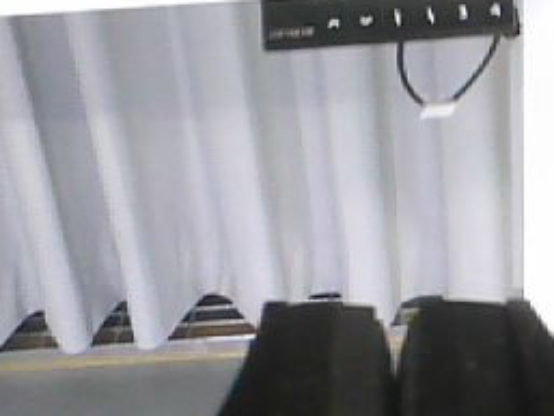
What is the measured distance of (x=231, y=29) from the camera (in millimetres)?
1307

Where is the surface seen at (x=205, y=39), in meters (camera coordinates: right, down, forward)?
(-0.089, -0.209, 1.332)

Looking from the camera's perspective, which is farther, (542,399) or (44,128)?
(44,128)

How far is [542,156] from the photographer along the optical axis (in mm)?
865

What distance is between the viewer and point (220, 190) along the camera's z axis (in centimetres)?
145.7

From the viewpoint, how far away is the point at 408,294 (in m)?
1.56

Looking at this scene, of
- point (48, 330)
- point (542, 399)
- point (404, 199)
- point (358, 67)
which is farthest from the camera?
point (48, 330)

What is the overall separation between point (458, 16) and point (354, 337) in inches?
17.55

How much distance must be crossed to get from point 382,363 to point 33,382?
152.1 cm

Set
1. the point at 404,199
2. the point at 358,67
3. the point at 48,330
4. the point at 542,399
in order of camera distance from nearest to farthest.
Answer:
the point at 542,399
the point at 358,67
the point at 404,199
the point at 48,330

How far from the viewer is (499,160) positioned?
1393mm

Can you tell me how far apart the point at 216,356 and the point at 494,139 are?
507 millimetres

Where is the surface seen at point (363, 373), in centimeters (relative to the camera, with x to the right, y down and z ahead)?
(0.8, 1.5, 10.2)

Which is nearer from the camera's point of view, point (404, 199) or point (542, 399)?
point (542, 399)

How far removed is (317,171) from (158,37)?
0.28m

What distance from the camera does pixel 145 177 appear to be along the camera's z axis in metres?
1.45

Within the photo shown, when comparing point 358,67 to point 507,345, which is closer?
point 507,345

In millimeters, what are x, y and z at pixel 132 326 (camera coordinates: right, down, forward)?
(-203, 167, 1590)

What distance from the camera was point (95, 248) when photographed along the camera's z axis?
1536mm

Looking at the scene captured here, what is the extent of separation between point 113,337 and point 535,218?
844mm

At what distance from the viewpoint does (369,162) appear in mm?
1413

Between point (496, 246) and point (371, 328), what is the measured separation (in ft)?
4.54

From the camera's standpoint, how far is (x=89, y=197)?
1487 millimetres
